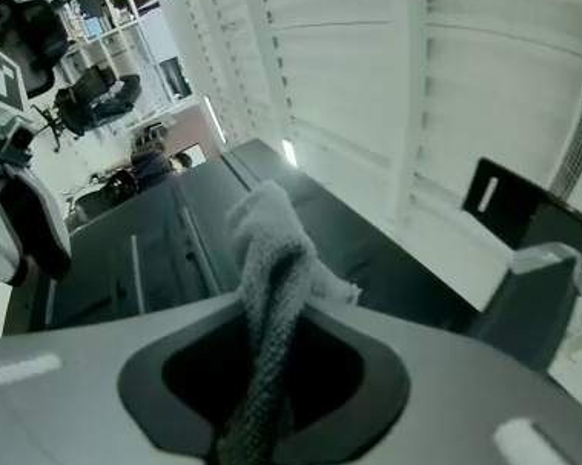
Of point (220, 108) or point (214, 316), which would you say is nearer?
point (214, 316)

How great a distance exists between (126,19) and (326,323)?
563.0 centimetres

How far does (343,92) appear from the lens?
1.755 meters

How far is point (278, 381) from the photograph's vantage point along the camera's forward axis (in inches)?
3.83

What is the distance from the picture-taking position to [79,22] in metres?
1.872

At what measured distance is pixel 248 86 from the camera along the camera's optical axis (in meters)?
3.170

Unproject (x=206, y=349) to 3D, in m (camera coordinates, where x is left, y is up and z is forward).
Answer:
(0.028, -0.041, 0.076)

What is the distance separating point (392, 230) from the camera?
7.064 ft

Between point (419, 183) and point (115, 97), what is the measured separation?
4171 millimetres

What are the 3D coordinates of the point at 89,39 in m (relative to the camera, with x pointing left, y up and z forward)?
(3.547, 3.166, 2.258)

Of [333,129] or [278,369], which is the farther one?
[333,129]

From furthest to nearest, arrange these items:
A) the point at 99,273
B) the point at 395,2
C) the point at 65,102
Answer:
the point at 65,102, the point at 395,2, the point at 99,273

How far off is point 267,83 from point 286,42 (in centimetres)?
56.7

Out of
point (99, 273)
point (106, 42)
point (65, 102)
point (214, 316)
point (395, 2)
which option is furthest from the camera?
point (106, 42)

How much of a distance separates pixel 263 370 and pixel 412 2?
1.482 meters

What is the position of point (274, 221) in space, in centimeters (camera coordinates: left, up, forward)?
(0.7, 0.5, 10.3)

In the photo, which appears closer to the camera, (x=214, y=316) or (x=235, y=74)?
(x=214, y=316)

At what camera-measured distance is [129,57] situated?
3084 mm

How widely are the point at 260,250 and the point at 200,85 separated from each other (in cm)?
547.1

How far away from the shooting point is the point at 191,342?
0.227 feet

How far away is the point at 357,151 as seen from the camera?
83.24 inches

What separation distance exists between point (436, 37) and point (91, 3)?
502.6 cm

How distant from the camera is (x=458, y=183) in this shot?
4.626 ft
